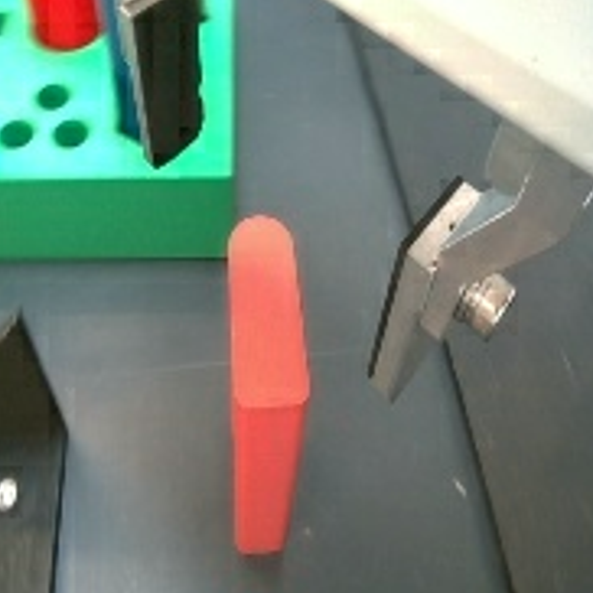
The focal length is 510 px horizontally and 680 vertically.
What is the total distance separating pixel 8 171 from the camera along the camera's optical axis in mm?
268

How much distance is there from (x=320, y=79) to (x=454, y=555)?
0.289m

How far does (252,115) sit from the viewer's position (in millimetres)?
389

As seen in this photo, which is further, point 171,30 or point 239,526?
point 239,526

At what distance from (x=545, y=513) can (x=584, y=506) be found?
0.016 m

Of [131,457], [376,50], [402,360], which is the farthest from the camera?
[376,50]

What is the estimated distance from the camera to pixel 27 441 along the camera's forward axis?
0.237 m

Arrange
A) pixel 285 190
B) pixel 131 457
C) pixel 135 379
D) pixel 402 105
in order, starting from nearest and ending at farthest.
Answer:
pixel 131 457, pixel 135 379, pixel 285 190, pixel 402 105

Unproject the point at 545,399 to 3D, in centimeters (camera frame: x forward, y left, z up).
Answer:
(24.4, -11.5, -3.6)

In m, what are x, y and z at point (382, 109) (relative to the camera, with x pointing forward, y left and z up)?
(0.389, -0.063, 0.104)

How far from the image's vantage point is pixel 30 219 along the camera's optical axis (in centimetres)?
28.3

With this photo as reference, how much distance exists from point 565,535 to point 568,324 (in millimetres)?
73

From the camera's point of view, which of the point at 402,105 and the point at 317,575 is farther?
the point at 402,105

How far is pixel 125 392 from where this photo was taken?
0.869 feet

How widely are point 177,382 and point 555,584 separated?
0.189 m

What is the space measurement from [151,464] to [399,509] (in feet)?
0.405

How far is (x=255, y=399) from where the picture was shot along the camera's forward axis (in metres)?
0.155

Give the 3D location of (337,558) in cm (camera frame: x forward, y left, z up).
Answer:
(23.4, -1.9, -9.2)

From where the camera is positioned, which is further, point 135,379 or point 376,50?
point 376,50

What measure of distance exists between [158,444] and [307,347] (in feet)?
0.305

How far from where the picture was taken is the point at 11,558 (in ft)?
0.689

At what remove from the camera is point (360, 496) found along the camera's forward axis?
25.0 cm

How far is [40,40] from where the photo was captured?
0.325m
